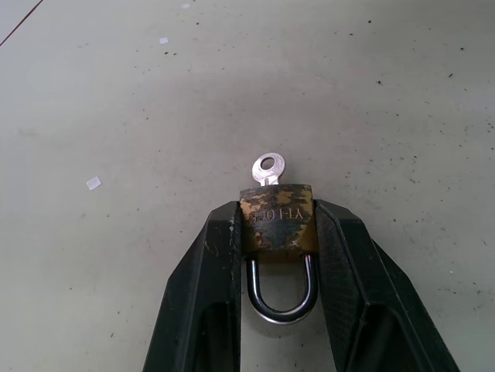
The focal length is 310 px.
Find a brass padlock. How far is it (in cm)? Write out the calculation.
Location: (279, 226)
Edge pixels: (243, 239), (316, 236)
Size in the image = √((316 - 243)² + (239 - 236)²) = 73 px
Actual size ≈ 2.1 cm
Depth = focal length × actual size / size in the image = 310 × 2.1 / 73 = 8.9 cm
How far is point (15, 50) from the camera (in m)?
0.166
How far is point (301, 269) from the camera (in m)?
0.095
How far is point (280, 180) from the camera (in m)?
0.110
